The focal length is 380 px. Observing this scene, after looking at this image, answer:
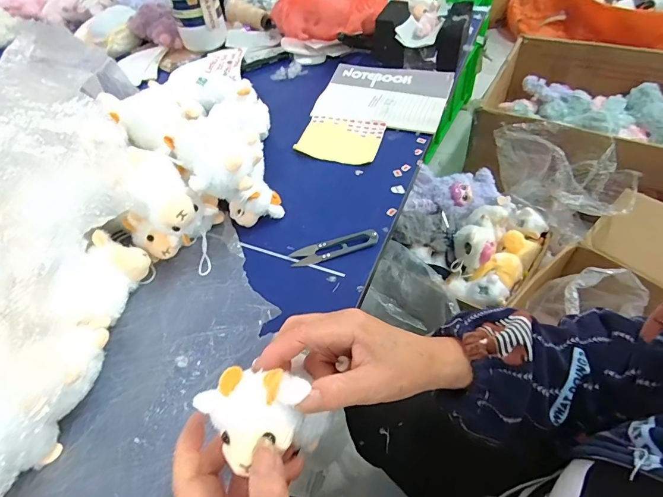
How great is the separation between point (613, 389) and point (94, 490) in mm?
409

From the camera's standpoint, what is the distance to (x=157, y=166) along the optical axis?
411 mm

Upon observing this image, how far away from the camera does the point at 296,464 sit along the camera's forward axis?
261mm

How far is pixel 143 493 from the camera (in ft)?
0.994

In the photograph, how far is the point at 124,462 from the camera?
31.5cm

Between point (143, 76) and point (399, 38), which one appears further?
point (143, 76)

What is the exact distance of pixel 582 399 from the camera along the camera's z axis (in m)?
0.301

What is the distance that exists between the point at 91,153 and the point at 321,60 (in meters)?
0.493

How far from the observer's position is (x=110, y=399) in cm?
35.3

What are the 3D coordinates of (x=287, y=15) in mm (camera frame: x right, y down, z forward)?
(-83, -443, 724)

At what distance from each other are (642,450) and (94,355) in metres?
0.422

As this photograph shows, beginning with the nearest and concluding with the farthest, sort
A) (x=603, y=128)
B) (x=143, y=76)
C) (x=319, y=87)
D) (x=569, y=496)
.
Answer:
(x=569, y=496) → (x=319, y=87) → (x=143, y=76) → (x=603, y=128)

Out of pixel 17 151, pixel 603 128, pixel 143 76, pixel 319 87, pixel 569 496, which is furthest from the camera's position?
pixel 603 128

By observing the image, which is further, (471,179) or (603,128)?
(603,128)

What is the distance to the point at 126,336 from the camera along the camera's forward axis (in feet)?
1.285

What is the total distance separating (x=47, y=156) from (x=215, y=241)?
0.183 meters

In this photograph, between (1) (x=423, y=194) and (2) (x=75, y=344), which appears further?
(1) (x=423, y=194)

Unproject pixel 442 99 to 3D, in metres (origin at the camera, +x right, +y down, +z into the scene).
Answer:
(0.172, -0.230, 0.590)

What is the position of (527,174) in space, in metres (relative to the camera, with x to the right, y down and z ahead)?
(0.389, -0.147, 0.759)

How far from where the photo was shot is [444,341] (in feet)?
0.965

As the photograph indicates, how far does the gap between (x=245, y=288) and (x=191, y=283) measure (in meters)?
0.063

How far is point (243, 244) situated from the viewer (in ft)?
1.503

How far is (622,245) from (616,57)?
0.827m
